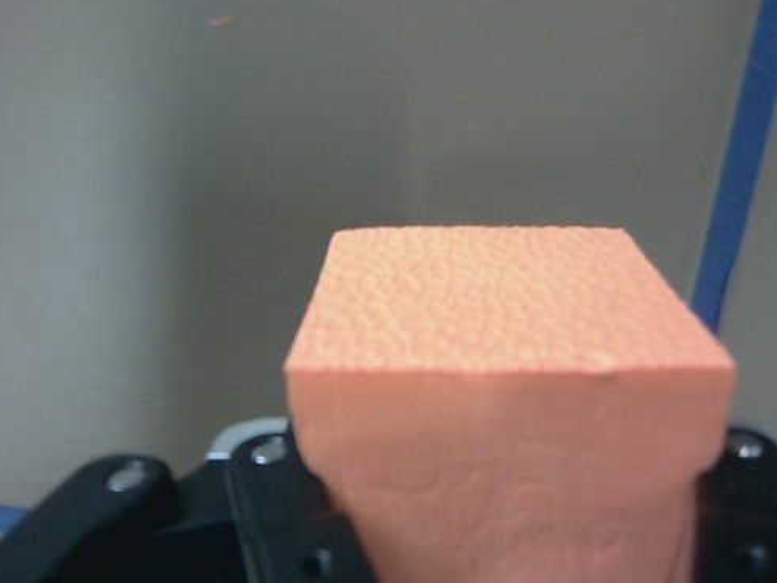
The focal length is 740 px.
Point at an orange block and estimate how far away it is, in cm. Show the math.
Pixel: (509, 397)
Opposite edges: (289, 404), (728, 404)
Span in the image = 728 − 289 = 439 px
True span ≈ 5.9 cm
Depth = focal length × true span / span in the image = 740 × 5.9 / 439 = 9.9 cm
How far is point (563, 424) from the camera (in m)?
0.100
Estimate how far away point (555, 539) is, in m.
0.104
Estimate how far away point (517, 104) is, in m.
0.193
